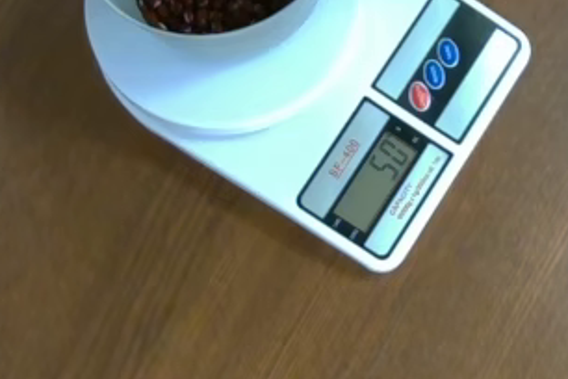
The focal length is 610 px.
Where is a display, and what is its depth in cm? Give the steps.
Position in the image: (392, 155)
Edges: (349, 223), (401, 142)
Size in the image = √((401 - 349)² + (223 - 142)²) = 96 px
Actual size ≈ 5.1 cm
Distance from the camera = focal length × actual size / size in the image = 610 × 5.1 / 96 = 32.4 cm
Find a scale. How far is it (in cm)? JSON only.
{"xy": [335, 117], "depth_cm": 31.3}
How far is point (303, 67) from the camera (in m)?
0.302
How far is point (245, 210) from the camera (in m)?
0.331
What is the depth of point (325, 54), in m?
0.306
